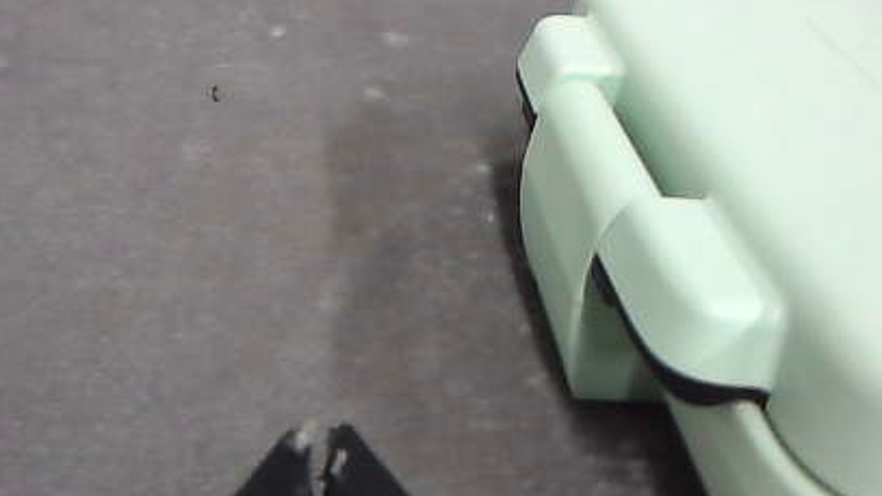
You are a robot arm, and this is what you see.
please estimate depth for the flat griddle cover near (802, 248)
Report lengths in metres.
0.229 m.
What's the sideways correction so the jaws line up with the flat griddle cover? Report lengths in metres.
For the flat griddle cover: 0.111 m right.
